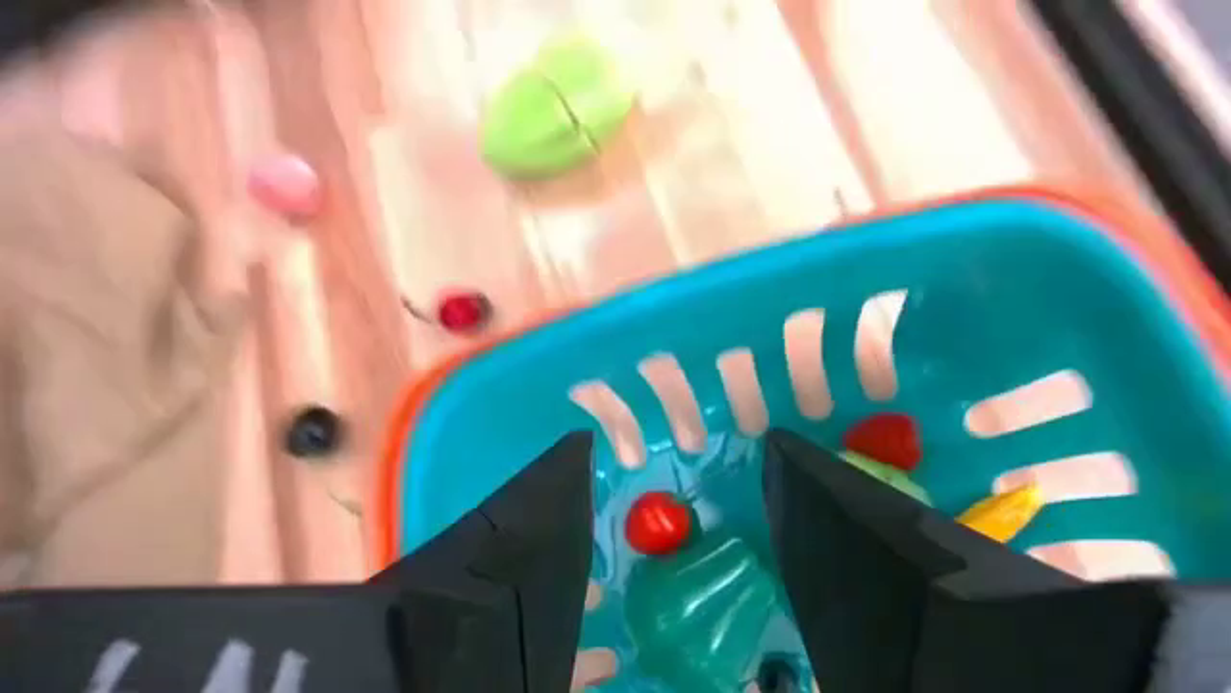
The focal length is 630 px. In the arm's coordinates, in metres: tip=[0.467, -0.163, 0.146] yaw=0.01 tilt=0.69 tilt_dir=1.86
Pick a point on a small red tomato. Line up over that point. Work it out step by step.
Small red tomato: pixel (656, 520)
Spot straight below the gripper: (739, 500)
Error right in the image: about -0.032 m
Error up in the image: about -0.008 m
Image right, in the arm's axes = (cos(yaw), sin(yaw)) = (cos(0.01), sin(0.01)) = (1.000, 0.010)
Image up, in the arm's axes = (-sin(yaw), cos(yaw)) = (-0.010, 1.000)
Move = error right * image right + error up * image up = -0.032 * (1.000, 0.010) + (-0.008) * (-0.010, 1.000) = (-0.032, -0.008) m
New position = tip + move = (0.467, -0.163) + (-0.032, -0.008) = (0.435, -0.171) m
Length of the move = sqrt((-0.032)^2 + (-0.008)^2) = 0.033 m
Lined up already (within 0.02 m)? 0.033 >= 0.02, so no
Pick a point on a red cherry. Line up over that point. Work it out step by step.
Red cherry: pixel (881, 436)
Spot straight below the gripper: (739, 500)
Error right in the image: about 0.053 m
Error up in the image: about 0.021 m
Image right, in the arm's axes = (cos(yaw), sin(yaw)) = (cos(0.01), sin(0.01)) = (1.000, 0.010)
Image up, in the arm's axes = (-sin(yaw), cos(yaw)) = (-0.010, 1.000)
Move = error right * image right + error up * image up = 0.053 * (1.000, 0.010) + 0.021 * (-0.010, 1.000) = (0.053, 0.022) m
New position = tip + move = (0.467, -0.163) + (0.053, 0.022) = (0.520, -0.141) m
Length of the move = sqrt(0.053^2 + 0.022^2) = 0.057 m
Lined up already (within 0.02 m)? 0.057 >= 0.02, so no
